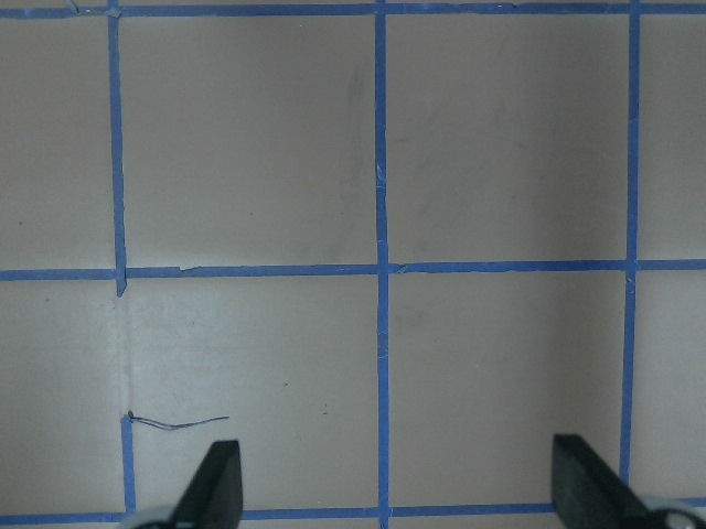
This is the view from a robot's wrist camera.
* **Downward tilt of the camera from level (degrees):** 86
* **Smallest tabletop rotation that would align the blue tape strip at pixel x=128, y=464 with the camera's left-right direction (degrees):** 89
